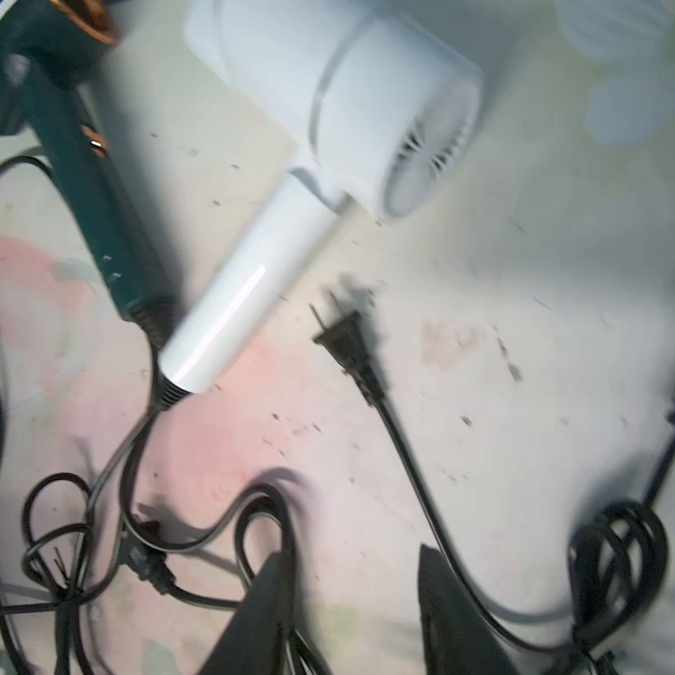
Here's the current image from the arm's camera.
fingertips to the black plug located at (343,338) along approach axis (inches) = 5
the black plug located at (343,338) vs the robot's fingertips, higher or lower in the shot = higher
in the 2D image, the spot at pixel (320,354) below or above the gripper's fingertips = above
